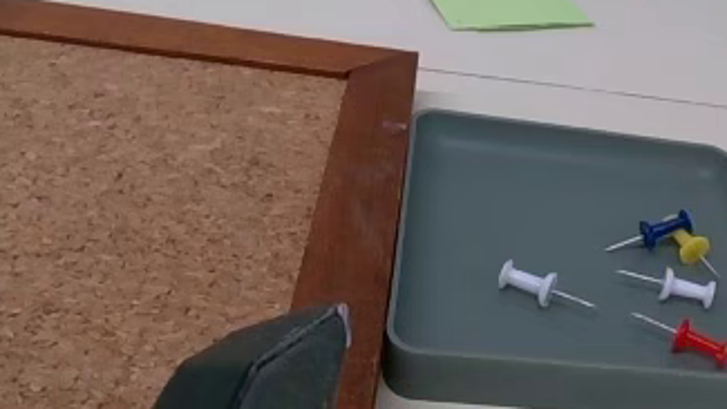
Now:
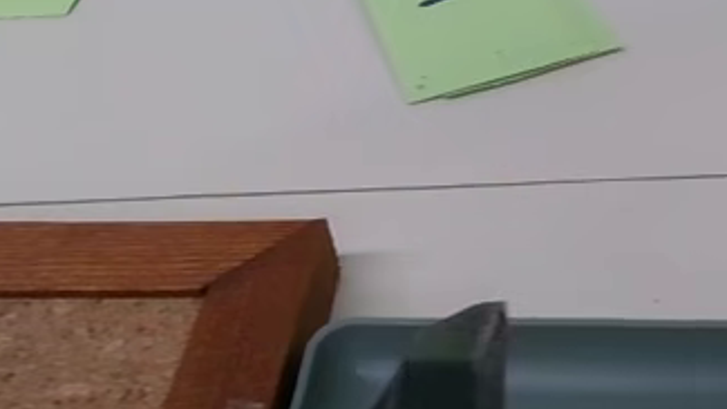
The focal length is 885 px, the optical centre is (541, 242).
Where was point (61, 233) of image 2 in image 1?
[244, 31]
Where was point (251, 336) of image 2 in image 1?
[390, 98]
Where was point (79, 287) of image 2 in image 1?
[265, 59]
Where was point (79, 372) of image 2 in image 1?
[276, 100]
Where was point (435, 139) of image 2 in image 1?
[465, 48]
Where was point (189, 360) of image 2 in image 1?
[351, 104]
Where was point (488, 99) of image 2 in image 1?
[499, 34]
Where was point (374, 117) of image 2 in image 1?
[420, 30]
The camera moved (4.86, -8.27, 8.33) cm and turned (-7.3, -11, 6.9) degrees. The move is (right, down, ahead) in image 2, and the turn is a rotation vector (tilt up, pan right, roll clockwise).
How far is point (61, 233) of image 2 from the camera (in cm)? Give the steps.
Match in image 1: (244, 31)
Lens distortion: small
Corrected for the turn = (244, 31) rotated by (7.3, 11, -6.9) degrees = (387, -52)
Disparity in x = 387 - 61 = 326 px
Pixels from centre = 387 - 541 = -154 px
Depth = (focal length · move right - pixels from centre · move ahead) / disparity = (885 · 4.86 - (-154) · 8.33) / 326 = (4301.1 - (-1282.82)) / 326 = 5583.92 / 326 = 17.1 cm
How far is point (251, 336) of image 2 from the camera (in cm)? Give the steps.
Match in image 1: (390, 98)
Lens distortion: small
Corrected for the turn = (390, 98) rotated by (7.3, 11, -6.9) degrees = (536, -8)
Disparity in y = -8 - 336 = -344 px
Pixels from centre = -8 - 242 = -250 px
Depth = (focal length · move down - pixels from centre · move ahead) / disparity = (885 · (-8.27) - (-250) · 8.33) / (-344) = (-7318.95 - (-2082.5)) / (-344) = -5236.45 / (-344) = 15.2 cm
